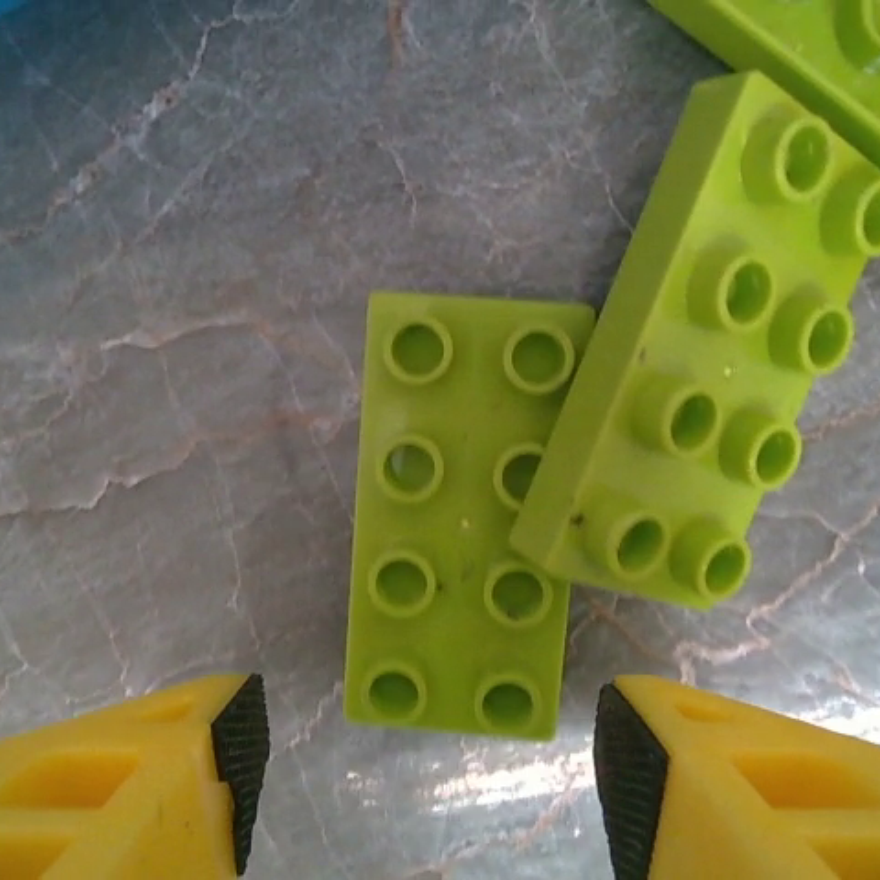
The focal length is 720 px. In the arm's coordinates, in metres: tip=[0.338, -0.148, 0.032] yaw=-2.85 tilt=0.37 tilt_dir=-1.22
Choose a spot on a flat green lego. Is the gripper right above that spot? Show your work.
Flat green lego: pixel (461, 514)
Going straight down, the gripper lands at: (433, 678)
Error right in the picture ≈ 0.004 m
Error up in the picture ≈ 0.024 m
Picture right, in the arm's axes = (cos(yaw), sin(yaw)) = (cos(-2.85), sin(-2.85)) = (-0.958, -0.287)
Picture up, in the arm's axes = (-sin(yaw), cos(yaw)) = (0.287, -0.958)
Move = error right · picture right + error up · picture up = 0.004 · (-0.958, -0.287) + 0.024 · (0.287, -0.958) = (0.003, -0.024) m
New position = tip + move = (0.338, -0.148) + (0.003, -0.024) = (0.341, -0.172) m
Length of the move = √(0.003² + (-0.024)²) = 0.024 m
Lined up (within 0.02 m)? 0.024 ≥ 0.02, so no
